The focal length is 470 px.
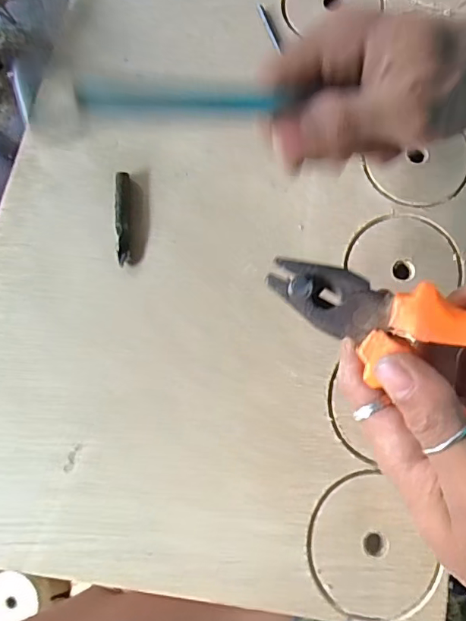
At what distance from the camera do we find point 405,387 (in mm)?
169

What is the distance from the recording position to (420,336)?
6.92 inches

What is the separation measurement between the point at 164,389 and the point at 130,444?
0.031m

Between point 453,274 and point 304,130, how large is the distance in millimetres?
121

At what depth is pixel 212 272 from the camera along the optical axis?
267 millimetres

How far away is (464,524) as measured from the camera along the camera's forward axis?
0.159 m

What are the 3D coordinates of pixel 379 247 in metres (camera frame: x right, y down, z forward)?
(0.084, -0.036, 0.252)

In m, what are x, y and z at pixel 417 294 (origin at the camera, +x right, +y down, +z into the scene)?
(0.074, -0.007, 0.176)

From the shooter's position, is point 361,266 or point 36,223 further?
point 36,223

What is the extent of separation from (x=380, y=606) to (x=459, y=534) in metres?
0.094

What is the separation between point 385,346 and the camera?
181 millimetres

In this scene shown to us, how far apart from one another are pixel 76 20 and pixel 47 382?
0.732 feet

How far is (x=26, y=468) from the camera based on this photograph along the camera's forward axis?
0.903ft

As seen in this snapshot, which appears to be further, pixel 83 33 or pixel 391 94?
pixel 83 33

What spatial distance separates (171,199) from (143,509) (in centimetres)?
16.1

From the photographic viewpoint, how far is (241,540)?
9.79 inches

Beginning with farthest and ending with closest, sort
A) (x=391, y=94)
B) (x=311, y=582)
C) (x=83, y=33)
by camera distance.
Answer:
(x=83, y=33)
(x=311, y=582)
(x=391, y=94)

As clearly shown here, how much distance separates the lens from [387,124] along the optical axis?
17.6cm

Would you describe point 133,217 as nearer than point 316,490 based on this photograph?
No

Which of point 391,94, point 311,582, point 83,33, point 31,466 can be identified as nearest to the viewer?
point 391,94

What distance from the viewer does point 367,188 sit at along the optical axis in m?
0.257

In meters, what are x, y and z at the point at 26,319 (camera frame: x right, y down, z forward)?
(-0.105, 0.001, 0.285)

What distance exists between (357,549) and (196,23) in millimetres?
318
